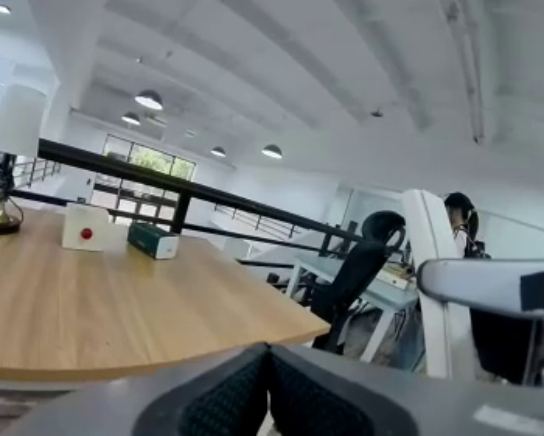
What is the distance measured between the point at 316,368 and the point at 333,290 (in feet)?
3.061

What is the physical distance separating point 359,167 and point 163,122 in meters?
5.257

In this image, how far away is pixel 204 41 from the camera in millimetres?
3642

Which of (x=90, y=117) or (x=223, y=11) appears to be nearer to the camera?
(x=223, y=11)

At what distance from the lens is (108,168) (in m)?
0.868

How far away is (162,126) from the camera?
19.420ft

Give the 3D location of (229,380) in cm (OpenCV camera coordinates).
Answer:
(-1.5, 6.0, 7.4)

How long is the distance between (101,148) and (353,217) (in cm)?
673.4

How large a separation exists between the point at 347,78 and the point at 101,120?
5808 millimetres

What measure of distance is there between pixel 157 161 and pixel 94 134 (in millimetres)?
1857

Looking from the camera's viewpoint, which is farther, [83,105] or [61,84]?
[83,105]

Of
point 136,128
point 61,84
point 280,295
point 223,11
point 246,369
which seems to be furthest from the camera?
point 136,128

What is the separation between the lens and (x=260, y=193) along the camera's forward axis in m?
6.639

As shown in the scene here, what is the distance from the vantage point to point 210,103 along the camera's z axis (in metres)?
5.689

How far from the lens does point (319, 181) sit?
5.986 metres

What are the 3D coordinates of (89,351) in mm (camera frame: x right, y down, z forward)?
(-252, 184, 244)

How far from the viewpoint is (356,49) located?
308.8cm

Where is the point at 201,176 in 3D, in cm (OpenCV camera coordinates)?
(-205.2, -121.7, 662.4)

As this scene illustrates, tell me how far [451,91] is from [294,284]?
3.878 metres

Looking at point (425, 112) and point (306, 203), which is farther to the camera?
point (306, 203)

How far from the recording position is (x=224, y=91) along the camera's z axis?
16.745 ft

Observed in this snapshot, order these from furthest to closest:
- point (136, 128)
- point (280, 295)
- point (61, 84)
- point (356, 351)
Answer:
point (136, 128), point (61, 84), point (356, 351), point (280, 295)

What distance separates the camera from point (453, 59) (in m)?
2.424
